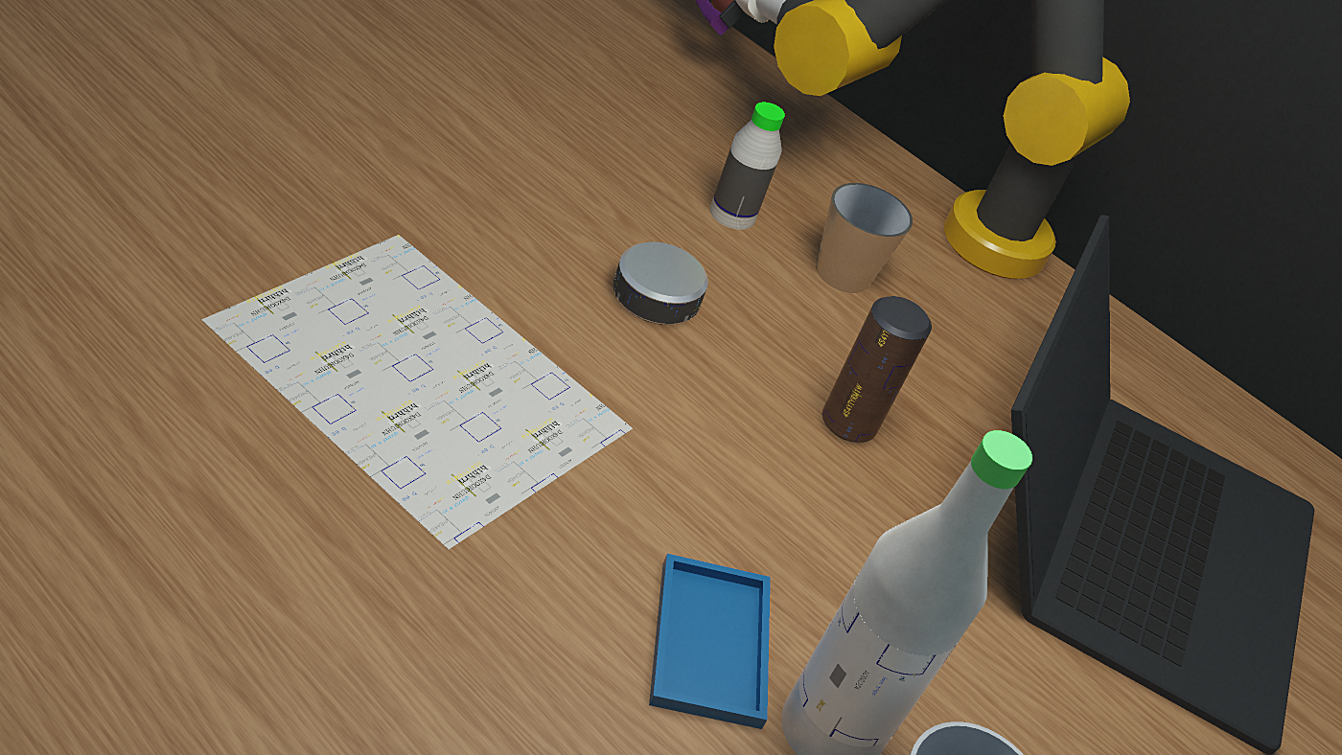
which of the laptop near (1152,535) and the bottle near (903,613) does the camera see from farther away the laptop
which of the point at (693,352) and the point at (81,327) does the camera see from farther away the point at (693,352)
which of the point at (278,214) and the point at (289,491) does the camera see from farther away the point at (278,214)
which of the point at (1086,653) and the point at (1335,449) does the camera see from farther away the point at (1335,449)
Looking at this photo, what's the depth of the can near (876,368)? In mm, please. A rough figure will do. about 1127 millimeters
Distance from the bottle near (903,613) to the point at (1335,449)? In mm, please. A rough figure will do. about 888 millimeters
